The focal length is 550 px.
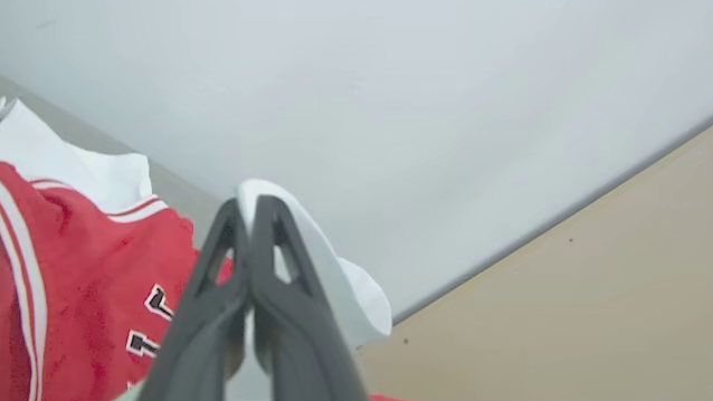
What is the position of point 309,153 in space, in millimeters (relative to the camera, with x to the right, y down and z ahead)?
(-77, -76, 868)

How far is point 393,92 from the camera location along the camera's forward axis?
853 millimetres

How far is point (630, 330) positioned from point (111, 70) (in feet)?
3.596

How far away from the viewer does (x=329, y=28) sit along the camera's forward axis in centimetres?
70.8

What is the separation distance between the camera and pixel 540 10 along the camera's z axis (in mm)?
862

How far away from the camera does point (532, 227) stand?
1.430 m

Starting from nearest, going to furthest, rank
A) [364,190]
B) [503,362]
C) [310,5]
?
1. [310,5]
2. [364,190]
3. [503,362]

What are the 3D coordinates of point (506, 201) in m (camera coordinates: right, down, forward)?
(0.317, 0.001, 1.270)

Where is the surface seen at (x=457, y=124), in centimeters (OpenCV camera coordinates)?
(16.7, -13.1, 98.5)

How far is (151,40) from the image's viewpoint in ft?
1.962

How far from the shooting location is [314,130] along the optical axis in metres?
0.834

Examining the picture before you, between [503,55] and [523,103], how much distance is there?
14.6 centimetres

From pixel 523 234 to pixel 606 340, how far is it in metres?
0.320

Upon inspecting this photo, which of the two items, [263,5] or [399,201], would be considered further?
[399,201]

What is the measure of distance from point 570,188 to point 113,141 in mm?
1055

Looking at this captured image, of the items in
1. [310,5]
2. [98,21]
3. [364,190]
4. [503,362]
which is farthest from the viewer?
[503,362]

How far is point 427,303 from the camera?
1462 millimetres

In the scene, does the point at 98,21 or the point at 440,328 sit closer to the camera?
the point at 98,21

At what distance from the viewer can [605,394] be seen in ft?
3.897

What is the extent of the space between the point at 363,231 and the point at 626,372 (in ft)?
1.921

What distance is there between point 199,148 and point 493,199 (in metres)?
0.704

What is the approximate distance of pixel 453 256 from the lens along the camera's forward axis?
136.3 centimetres
